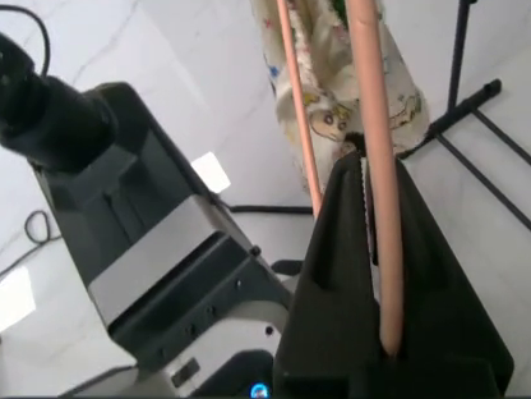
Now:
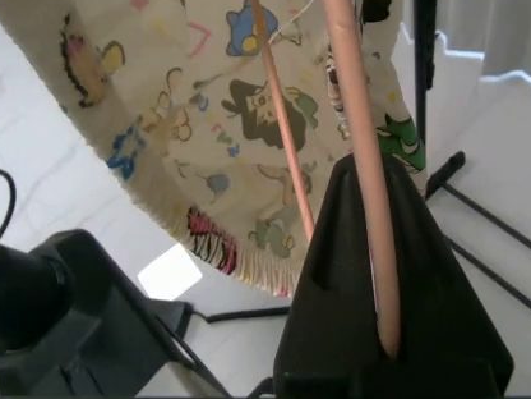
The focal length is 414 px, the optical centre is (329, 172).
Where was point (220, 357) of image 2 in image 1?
hidden
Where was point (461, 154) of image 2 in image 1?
[497, 82]
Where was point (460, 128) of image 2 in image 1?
[502, 56]
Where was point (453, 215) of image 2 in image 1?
[478, 142]
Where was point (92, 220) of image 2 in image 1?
hidden
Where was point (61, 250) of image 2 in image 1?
[107, 96]
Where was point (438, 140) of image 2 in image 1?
[476, 65]
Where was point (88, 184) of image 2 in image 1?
[129, 74]
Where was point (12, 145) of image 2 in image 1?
[59, 29]
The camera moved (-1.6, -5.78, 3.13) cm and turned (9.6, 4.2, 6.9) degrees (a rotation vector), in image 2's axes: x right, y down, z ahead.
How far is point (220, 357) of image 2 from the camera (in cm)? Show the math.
Match in image 1: hidden, so can't triangulate
Depth ≈ 109.7 cm
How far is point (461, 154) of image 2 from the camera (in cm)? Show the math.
Match in image 1: (497, 82)
Lens distortion: small
Without the rotation = (497, 82) rotated by (-9.6, -4.2, -6.9) degrees = (452, 137)
Parallax in y = 137 - 154 = -17 px
Pixels from centre = 137 - 172 = -35 px
Depth = (focal length * move down - pixels from centre * move ahead) / parallax = (414 * (-5.78) - (-35) * 3.13) / (-17) = (-2392.92 - (-109.55)) / (-17) = -2283.37 / (-17) = 134.3 cm
